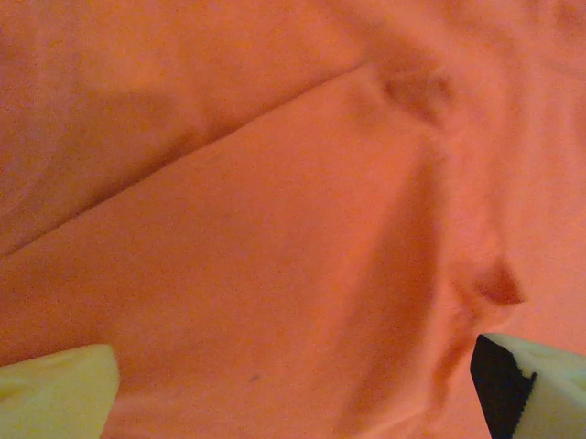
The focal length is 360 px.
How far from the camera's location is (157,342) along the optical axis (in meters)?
0.124

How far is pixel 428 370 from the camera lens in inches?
6.88

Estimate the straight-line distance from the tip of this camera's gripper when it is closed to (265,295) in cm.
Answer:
4.4

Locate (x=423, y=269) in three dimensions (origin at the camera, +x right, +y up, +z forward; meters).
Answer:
(0.061, -0.022, 0.162)

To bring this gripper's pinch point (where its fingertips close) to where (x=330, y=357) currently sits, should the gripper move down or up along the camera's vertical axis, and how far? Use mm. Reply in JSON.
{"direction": "down", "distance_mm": 23}

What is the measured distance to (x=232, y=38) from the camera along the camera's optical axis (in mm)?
117

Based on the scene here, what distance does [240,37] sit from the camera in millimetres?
118

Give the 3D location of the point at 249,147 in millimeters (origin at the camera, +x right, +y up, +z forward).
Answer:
(-14, 25, 125)

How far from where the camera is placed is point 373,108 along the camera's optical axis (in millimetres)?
141

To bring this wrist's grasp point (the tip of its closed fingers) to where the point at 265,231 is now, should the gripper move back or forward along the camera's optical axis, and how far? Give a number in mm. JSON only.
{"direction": "forward", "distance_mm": 39}

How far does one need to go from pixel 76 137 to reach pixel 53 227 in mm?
28

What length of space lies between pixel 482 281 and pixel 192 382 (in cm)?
14.4

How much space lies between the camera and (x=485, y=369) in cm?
8.8

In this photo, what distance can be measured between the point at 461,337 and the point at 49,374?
174mm

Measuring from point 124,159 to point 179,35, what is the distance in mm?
42

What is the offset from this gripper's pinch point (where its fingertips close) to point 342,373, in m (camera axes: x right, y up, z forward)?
(0.022, -0.032, 0.062)

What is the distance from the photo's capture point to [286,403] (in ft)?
0.484

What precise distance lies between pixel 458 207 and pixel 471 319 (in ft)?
0.195

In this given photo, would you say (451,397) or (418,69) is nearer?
(418,69)

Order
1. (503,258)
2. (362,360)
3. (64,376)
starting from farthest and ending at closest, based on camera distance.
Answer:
(503,258) > (362,360) > (64,376)

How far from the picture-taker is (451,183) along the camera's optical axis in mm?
162

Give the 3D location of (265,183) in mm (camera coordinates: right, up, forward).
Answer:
(-8, 13, 130)

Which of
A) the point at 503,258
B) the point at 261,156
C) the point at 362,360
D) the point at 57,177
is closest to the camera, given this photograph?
the point at 57,177

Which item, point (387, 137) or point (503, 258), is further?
point (503, 258)

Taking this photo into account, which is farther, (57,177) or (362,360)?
(362,360)

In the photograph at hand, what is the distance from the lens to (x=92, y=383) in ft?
0.275

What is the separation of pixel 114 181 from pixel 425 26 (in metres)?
0.132
